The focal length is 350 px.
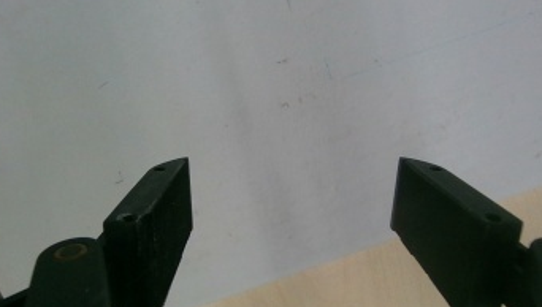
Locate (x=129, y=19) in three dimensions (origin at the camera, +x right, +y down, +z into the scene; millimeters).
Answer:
(-84, -79, 203)

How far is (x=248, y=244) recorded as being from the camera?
235mm

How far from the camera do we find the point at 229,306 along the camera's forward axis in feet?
0.862

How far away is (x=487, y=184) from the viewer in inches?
10.00

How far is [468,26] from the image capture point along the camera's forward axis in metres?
0.234

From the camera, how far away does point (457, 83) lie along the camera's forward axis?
0.239m

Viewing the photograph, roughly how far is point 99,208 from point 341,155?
163 mm

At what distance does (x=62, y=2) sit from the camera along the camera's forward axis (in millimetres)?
197

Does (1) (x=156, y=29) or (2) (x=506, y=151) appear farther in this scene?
(2) (x=506, y=151)

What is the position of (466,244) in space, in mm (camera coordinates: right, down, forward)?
(43, 20, 75)

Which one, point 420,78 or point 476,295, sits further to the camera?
point 420,78

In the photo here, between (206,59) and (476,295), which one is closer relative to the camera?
(476,295)

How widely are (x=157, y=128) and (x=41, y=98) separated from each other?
0.070 m

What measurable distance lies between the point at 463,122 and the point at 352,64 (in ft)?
0.298

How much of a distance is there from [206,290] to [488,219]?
0.204 metres

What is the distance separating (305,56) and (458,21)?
0.106 m

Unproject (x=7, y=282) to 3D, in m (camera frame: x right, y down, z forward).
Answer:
(-0.172, 0.084, 0.216)

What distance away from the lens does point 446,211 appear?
0.082m

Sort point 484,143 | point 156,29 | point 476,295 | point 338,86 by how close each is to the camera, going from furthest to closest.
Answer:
point 484,143, point 338,86, point 156,29, point 476,295

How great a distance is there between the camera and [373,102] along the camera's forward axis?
232 mm

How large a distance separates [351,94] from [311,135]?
0.123 feet

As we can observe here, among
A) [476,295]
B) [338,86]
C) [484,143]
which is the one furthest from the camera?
[484,143]

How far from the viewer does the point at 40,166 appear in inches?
8.21
